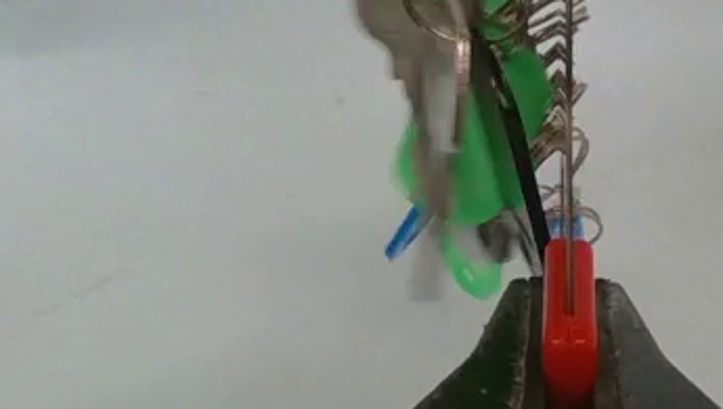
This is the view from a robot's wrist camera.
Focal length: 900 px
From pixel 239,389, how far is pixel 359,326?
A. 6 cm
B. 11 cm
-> A
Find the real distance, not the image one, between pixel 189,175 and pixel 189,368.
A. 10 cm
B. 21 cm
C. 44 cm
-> A
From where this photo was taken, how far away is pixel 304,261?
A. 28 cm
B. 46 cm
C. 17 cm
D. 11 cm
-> B
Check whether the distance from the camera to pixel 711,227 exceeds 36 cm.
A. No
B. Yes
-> B
